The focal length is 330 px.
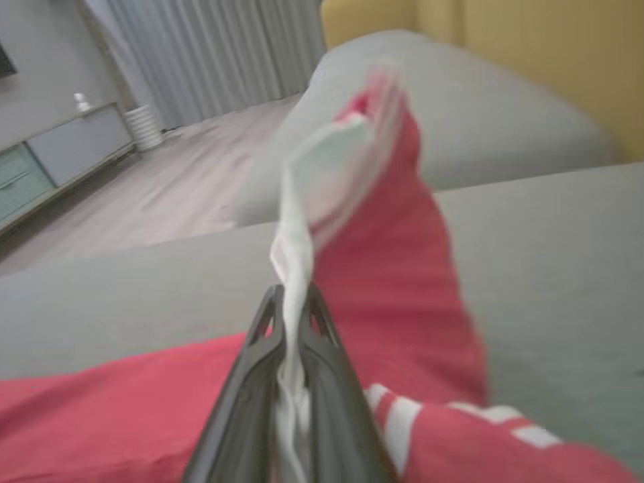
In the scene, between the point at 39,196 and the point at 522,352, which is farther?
the point at 39,196

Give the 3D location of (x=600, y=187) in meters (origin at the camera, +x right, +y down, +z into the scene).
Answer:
(0.217, -0.042, 0.279)

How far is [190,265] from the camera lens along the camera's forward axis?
31.4 centimetres

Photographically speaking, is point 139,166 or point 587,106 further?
point 139,166

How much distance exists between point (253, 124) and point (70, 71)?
1.54m

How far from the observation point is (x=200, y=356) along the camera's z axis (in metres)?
0.18

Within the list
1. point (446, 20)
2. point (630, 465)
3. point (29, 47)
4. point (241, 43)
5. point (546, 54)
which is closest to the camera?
point (630, 465)

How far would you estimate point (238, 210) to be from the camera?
1.868ft

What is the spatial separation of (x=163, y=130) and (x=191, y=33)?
1.07m

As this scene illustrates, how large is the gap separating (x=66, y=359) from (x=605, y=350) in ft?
1.10

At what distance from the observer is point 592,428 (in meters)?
0.13

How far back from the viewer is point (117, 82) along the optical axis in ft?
9.61

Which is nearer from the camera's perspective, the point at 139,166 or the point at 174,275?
the point at 174,275

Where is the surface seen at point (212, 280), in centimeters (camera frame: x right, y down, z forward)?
(-9.4, 3.3, 27.8)

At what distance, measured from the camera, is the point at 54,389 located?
0.17 m

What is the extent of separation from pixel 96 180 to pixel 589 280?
3.18m

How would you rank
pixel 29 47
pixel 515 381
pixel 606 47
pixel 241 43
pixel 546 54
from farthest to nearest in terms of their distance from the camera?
pixel 241 43, pixel 29 47, pixel 546 54, pixel 606 47, pixel 515 381

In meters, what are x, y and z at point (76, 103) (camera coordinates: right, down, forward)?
(-1.976, -1.123, 2.546)

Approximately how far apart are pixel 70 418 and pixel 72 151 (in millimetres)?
2615

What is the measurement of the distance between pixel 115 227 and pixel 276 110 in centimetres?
188.3

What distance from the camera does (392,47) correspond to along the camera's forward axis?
4.630 ft

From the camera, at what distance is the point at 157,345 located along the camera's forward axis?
0.22m

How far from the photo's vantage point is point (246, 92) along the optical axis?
3505mm
